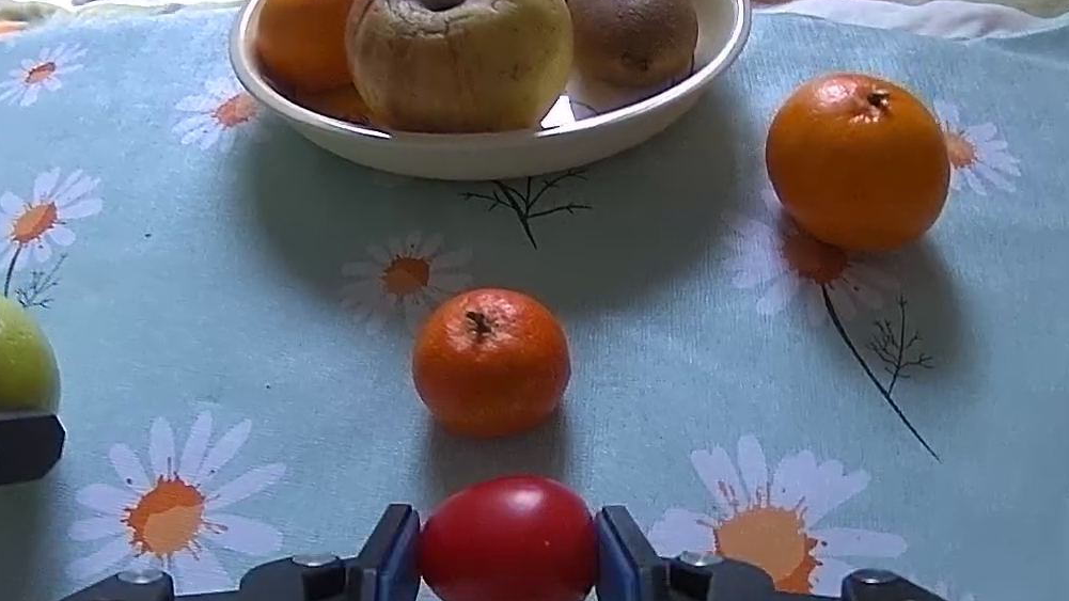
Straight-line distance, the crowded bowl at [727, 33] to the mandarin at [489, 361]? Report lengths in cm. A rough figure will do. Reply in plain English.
Roughly 16 cm.
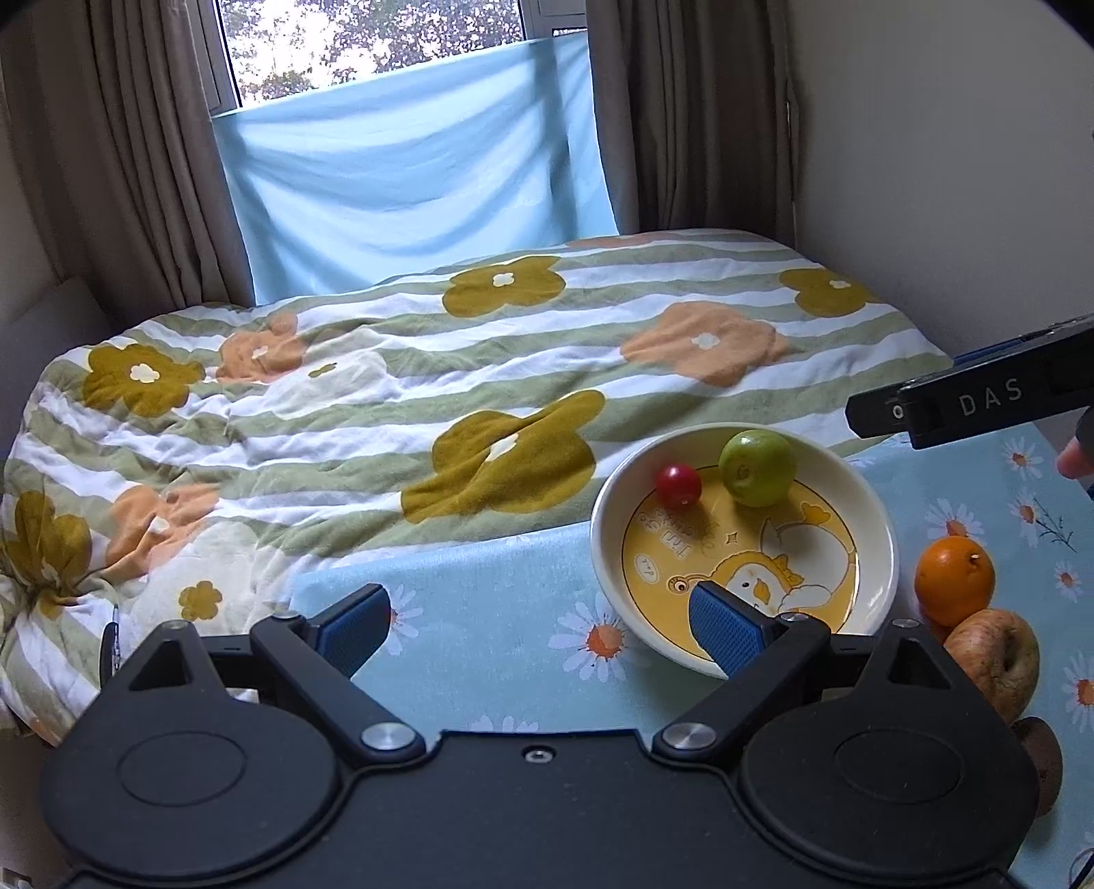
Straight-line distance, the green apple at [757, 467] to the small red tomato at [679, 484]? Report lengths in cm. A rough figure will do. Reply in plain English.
Roughly 5 cm.
